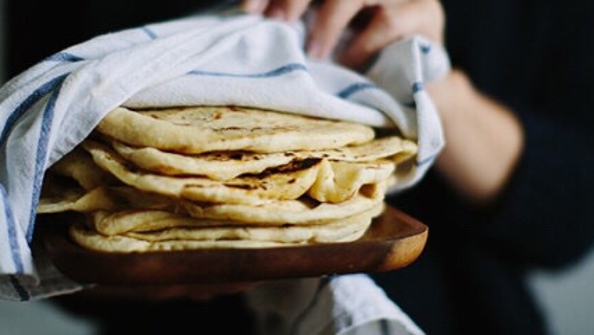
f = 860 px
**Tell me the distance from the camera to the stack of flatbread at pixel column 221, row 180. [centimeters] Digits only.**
49.5

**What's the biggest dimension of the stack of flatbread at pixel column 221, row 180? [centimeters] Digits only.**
21.8

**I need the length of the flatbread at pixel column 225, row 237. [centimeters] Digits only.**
16.7

